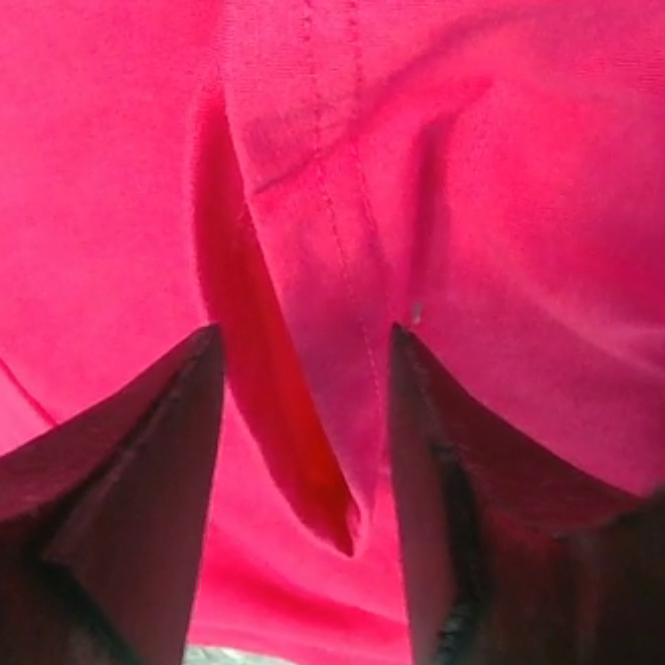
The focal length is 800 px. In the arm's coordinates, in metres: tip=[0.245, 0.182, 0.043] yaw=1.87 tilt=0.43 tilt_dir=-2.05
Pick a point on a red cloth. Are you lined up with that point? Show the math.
Red cloth: pixel (559, 69)
Spot straight below the gripper: (304, 341)
Gap right in the image ≈ 0.038 m
Gap up in the image ≈ 0.052 m
Image right, in the arm's axes = (cos(yaw), sin(yaw)) = (cos(1.87), sin(1.87)) = (-0.295, 0.956)
Image up, in the arm's axes = (-sin(yaw), cos(yaw)) = (-0.956, -0.295)
Move = gap right × image right + gap up × image up = 0.038 × (-0.295, 0.956) + 0.052 × (-0.956, -0.295) = (-0.061, 0.021) m
Target = tip + move = (0.245, 0.182) + (-0.061, 0.021) = (0.184, 0.203) m
Distance to move = √((-0.061)² + 0.021²) = 0.065 m
Lined up (within 0.02 m)? 0.065 ≥ 0.02, so no
